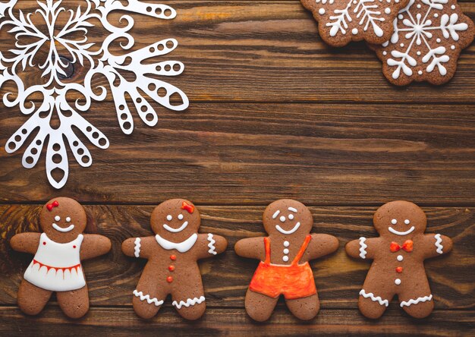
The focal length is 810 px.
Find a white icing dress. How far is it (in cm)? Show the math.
Position in the image: (57, 266)
Opposite edges: (26, 280), (79, 254)
Span in the image = sqrt((79 - 26)^2 + (280 - 254)^2) = 59 px
True span: about 4.9 cm
Distance = focal length * true span / span in the image = 810 * 4.9 / 59 = 67.3 cm
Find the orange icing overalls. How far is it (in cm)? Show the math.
Position in the image: (284, 276)
Opposite edges: (253, 278), (312, 275)
Span in the image = sqrt((312 - 253)^2 + (278 - 275)^2) = 59 px
True span: about 5.0 cm
Distance = focal length * true span / span in the image = 810 * 5.0 / 59 = 68.6 cm
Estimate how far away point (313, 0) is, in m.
0.68
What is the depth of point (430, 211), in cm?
68.4
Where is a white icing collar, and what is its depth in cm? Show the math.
Position in the image: (177, 245)
Opposite edges: (157, 243), (194, 243)
Span in the image = 194 - 157 = 37 px
True span: about 3.1 cm
Distance = focal length * true span / span in the image = 810 * 3.1 / 37 = 67.9 cm
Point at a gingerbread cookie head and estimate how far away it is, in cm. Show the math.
Position in the image: (287, 218)
Opposite edges: (262, 216), (312, 219)
Span in the image = sqrt((312 - 262)^2 + (219 - 216)^2) = 50 px
True span: about 4.2 cm
Distance = focal length * true span / span in the image = 810 * 4.2 / 50 = 68.0 cm
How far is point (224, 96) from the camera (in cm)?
69.1
